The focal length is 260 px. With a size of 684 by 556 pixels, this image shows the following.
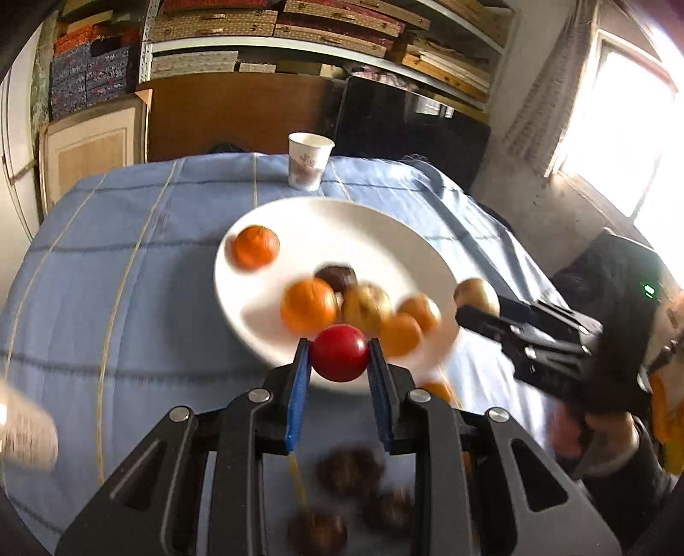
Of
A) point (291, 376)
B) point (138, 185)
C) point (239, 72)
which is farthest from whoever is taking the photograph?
point (239, 72)

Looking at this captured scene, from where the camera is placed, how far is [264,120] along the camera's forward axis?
97.7cm

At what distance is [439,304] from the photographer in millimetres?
275

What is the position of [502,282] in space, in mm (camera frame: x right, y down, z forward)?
(254, 1, 352)

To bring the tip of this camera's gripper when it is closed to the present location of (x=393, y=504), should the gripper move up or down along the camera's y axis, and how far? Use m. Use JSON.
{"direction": "down", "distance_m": 0.115}

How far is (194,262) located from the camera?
0.837 feet

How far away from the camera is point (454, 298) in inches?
7.82

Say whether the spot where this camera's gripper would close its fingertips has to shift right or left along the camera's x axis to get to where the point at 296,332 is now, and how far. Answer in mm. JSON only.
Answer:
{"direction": "left", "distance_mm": 34}

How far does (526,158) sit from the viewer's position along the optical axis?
108.3 cm

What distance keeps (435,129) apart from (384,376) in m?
1.455

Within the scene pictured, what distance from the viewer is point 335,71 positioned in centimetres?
98.2

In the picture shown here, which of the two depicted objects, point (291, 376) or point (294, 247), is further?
point (294, 247)

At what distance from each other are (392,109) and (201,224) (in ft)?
3.678

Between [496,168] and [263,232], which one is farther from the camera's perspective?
[496,168]

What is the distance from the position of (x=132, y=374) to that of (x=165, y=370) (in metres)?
0.033

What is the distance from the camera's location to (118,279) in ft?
0.690

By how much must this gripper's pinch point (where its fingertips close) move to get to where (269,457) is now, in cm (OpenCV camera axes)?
(-4.8, 8.9, 2.1)

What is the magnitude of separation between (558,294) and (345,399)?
1.476 ft

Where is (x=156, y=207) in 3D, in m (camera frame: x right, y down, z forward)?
(-0.264, -0.109, 0.305)

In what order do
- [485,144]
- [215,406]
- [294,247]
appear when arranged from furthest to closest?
[485,144] → [294,247] → [215,406]

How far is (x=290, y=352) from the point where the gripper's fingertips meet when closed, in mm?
76

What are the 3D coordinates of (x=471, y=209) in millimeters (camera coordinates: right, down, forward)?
(299, -163, 524)

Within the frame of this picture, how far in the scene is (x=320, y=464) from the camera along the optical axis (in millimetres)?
145

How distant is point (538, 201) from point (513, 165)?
0.273 m

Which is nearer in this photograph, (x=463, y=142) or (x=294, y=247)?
(x=294, y=247)

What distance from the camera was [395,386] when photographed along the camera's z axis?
0.081 meters

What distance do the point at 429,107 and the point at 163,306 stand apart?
1389mm
